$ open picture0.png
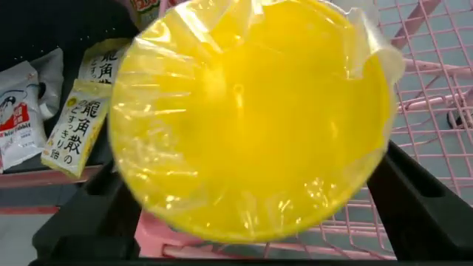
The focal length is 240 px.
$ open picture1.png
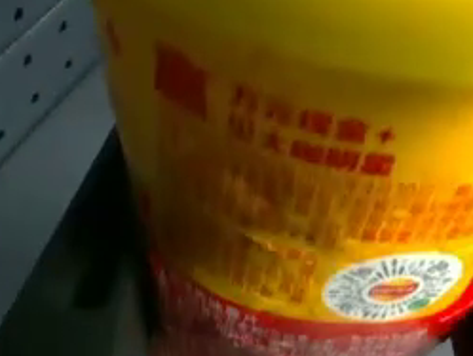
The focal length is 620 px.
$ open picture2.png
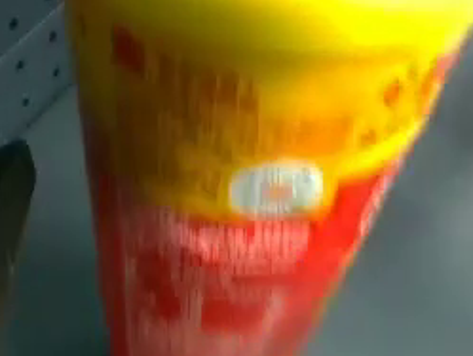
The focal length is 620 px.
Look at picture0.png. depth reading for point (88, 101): 19 inches
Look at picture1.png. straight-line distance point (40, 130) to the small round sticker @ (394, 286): 10 inches
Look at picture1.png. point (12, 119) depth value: 11 inches
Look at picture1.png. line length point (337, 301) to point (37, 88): 10 inches
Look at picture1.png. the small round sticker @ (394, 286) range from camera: 3 inches
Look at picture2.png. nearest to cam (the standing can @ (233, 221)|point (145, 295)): the standing can @ (233, 221)
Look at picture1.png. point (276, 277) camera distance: 3 inches
